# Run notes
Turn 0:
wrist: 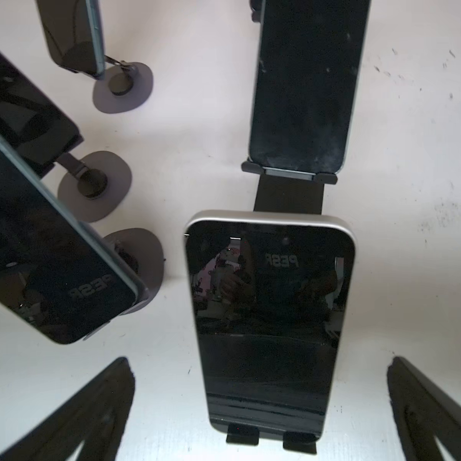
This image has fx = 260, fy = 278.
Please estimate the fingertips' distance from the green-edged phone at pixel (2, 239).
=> 18.2 cm
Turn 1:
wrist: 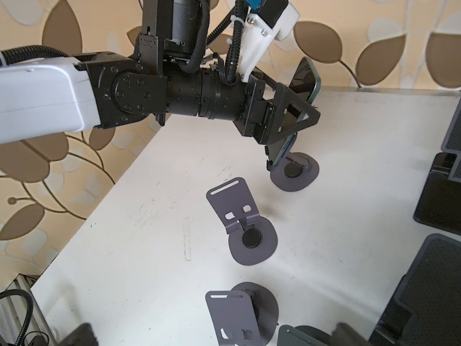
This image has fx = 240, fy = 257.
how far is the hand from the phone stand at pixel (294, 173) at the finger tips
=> 38.7 cm
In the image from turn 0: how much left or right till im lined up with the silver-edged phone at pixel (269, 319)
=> 0.5 cm right
